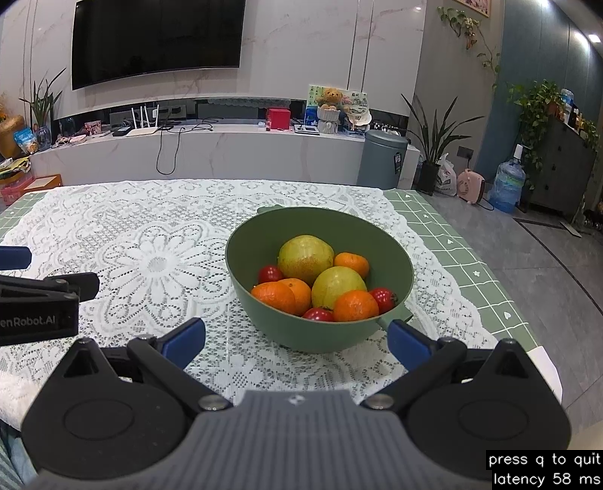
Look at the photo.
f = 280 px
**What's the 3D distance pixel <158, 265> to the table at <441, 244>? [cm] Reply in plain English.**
A string stretched from pixel <158, 265> to the table at <441, 244> would measure 48.7 cm.

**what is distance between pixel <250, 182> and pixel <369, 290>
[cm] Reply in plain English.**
The real-world distance between pixel <250, 182> and pixel <369, 290> is approximately 39.4 cm.

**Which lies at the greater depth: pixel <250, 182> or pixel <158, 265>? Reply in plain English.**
Between pixel <250, 182> and pixel <158, 265>, the greater distance from the camera belongs to pixel <250, 182>.

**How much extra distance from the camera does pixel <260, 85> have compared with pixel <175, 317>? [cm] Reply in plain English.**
The camera's distance to pixel <260, 85> is greater than its distance to pixel <175, 317> by 125.7 cm.

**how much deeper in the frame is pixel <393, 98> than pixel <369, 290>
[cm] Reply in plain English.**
The additional distance from the camera to pixel <393, 98>, beyond pixel <369, 290>, is 132.2 cm.

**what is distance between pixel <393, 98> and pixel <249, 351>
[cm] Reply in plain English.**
The segment joining pixel <393, 98> and pixel <249, 351> has a length of 195.6 cm.

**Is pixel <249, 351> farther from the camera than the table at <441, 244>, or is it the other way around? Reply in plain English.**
As for pixel <249, 351> and the table at <441, 244>, the farther away is the table at <441, 244>.

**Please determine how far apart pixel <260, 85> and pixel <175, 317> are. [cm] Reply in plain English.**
A string stretched from pixel <260, 85> to pixel <175, 317> would measure 169.8 cm.

